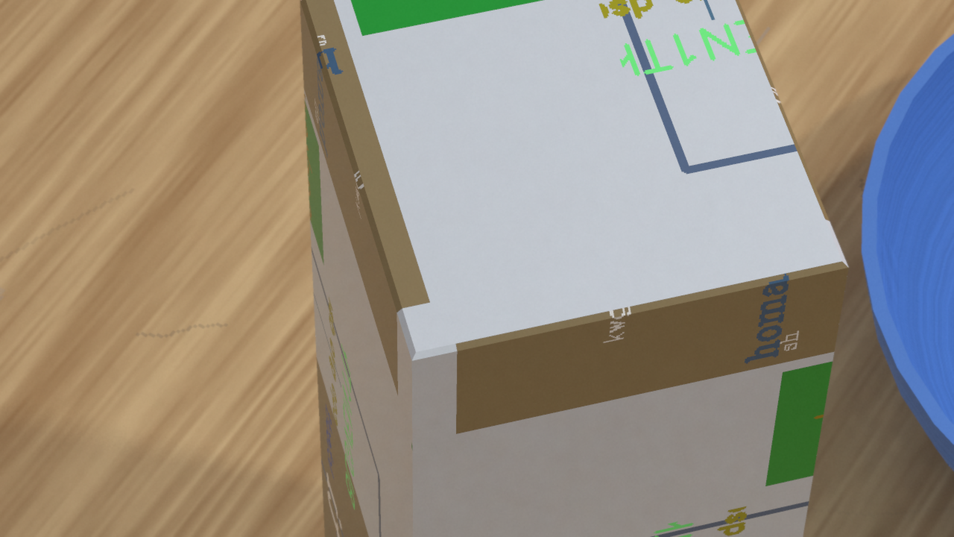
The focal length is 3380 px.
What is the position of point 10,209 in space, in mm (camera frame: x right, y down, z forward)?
(-103, -13, 744)

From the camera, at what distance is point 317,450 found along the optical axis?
70.8 cm

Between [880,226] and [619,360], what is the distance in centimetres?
20.2

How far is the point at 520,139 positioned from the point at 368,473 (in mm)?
81

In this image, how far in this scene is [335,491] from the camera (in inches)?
24.41

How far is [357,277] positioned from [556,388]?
0.139 ft

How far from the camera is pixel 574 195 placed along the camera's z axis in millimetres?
503

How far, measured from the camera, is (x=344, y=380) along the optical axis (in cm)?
57.0

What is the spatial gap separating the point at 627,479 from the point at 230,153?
24.7cm

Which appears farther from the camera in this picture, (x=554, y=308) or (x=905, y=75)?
(x=905, y=75)

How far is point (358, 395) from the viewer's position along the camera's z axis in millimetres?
556

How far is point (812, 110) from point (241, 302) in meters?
0.138

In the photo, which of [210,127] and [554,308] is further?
[210,127]

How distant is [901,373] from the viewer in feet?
2.169

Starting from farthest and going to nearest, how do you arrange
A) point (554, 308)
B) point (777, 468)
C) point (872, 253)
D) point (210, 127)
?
point (210, 127), point (872, 253), point (777, 468), point (554, 308)

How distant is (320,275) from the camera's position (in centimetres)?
57.3

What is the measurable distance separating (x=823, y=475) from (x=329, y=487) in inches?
5.00

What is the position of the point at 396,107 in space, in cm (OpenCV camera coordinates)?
(-1.2, -2.4, 51.3)

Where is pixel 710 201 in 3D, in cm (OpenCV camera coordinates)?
(3.5, -1.0, 50.3)

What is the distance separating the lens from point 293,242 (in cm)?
74.0

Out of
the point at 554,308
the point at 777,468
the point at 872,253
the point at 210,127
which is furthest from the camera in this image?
the point at 210,127

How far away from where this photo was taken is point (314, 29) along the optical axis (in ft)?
1.712

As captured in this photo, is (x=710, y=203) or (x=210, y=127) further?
(x=210, y=127)
